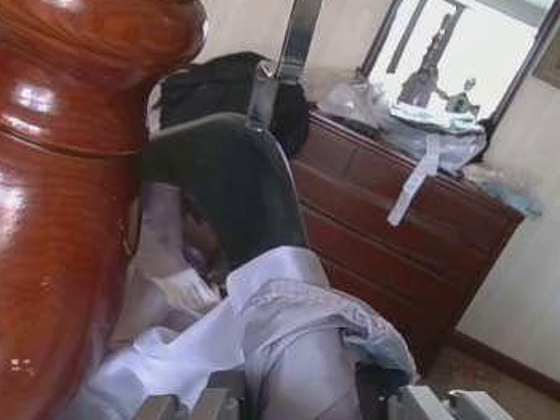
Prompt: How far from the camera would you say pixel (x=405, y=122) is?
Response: 280.1 cm.

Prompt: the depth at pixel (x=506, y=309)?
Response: 330.1 cm.

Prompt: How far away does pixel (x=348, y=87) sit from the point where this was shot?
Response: 281.7 cm.

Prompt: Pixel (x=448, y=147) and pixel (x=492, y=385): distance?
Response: 126.4 cm.

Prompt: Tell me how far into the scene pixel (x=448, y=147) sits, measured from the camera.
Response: 273.0 cm.

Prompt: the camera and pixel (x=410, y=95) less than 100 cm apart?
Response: No.

